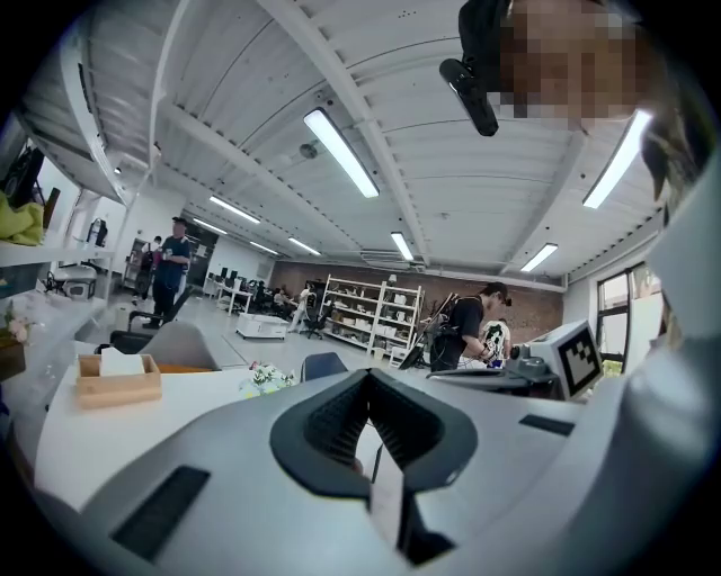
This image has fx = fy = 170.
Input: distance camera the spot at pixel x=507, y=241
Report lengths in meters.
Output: Roughly 2.633 m.
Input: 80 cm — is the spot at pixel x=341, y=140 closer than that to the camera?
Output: no
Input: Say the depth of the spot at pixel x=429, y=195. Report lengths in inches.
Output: Somewhere near 87.8 in.
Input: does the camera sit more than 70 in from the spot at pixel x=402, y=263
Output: yes
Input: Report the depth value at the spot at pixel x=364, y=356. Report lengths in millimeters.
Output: Close to 4010 mm.
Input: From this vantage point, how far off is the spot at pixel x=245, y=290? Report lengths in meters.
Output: Close to 4.311 m.
